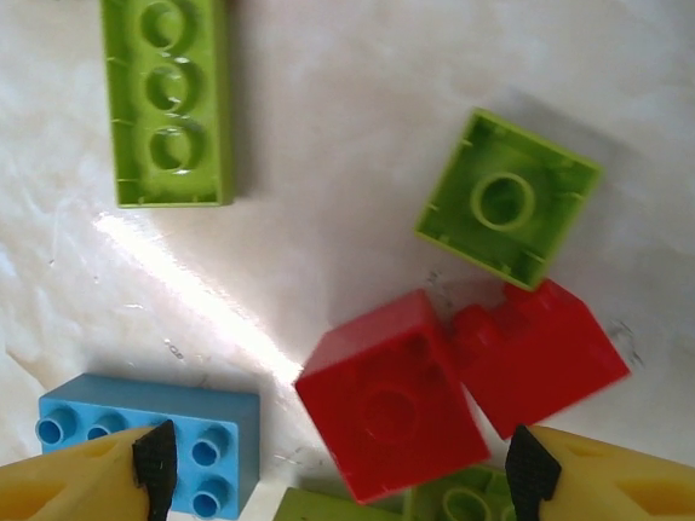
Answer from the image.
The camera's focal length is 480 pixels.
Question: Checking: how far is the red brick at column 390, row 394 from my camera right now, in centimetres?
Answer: 10.1 cm

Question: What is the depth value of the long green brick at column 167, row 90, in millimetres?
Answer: 132 mm

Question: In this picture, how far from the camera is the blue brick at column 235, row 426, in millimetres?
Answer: 133 mm

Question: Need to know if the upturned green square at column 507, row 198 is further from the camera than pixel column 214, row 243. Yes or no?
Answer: no

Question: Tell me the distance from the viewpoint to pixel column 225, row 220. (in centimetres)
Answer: 14.3 cm

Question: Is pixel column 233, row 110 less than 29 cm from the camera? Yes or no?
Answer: yes

